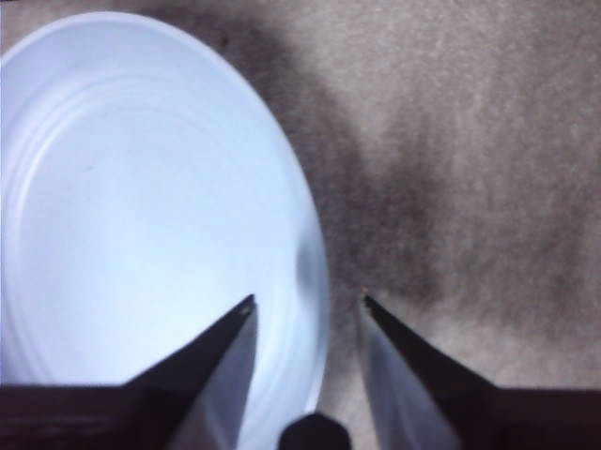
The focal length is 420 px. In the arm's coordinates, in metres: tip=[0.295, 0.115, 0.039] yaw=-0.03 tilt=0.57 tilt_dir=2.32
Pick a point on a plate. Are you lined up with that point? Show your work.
Plate: at (157, 203)
Where the gripper would land: (328, 317)
Error right in the image ≈ -0.072 m
Error up in the image ≈ 0.038 m
Image right, in the arm's axes = (cos(yaw), sin(yaw)) = (cos(-0.03), sin(-0.03)) = (1.000, -0.030)
Image up, in the arm's axes = (-sin(yaw), cos(yaw)) = (0.030, 1.000)
Move = error right × image right + error up × image up = -0.072 × (1.000, -0.030) + 0.038 × (0.030, 1.000) = (-0.071, 0.040) m
Goal = tip + move = (0.295, 0.115) + (-0.071, 0.040) = (0.224, 0.155) m
Length of the move = √((-0.071)² + 0.040²) = 0.081 m
Lined up (within 0.02 m)? 0.081 ≥ 0.02, so no
